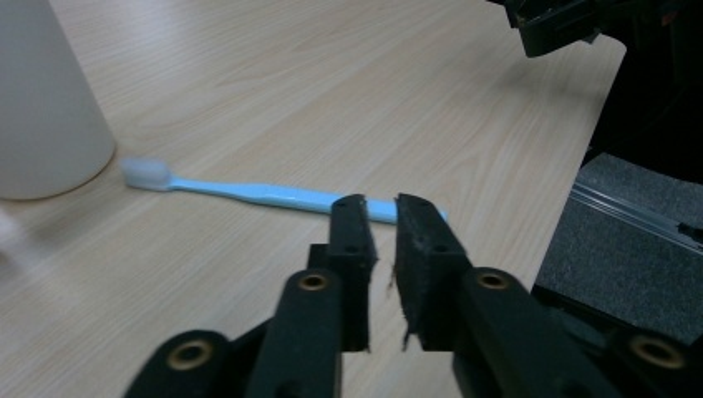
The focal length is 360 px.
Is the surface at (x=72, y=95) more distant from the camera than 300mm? No.
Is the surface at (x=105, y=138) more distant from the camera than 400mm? No.
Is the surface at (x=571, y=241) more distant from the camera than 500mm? Yes.
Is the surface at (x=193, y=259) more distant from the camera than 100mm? Yes.
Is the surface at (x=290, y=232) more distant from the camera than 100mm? Yes.
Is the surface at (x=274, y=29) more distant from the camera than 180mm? Yes.
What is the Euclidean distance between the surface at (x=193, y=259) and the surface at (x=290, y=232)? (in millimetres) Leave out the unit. 50
